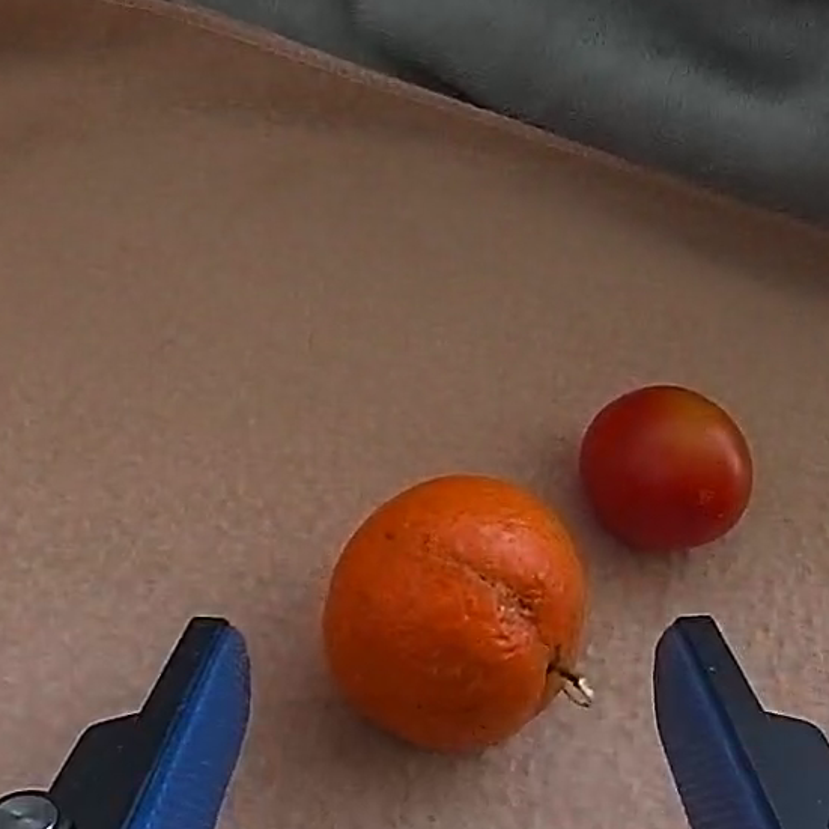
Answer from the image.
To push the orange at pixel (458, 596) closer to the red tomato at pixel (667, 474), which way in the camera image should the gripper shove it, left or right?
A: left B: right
B: right
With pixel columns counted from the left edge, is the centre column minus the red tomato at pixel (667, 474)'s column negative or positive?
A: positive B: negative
B: negative
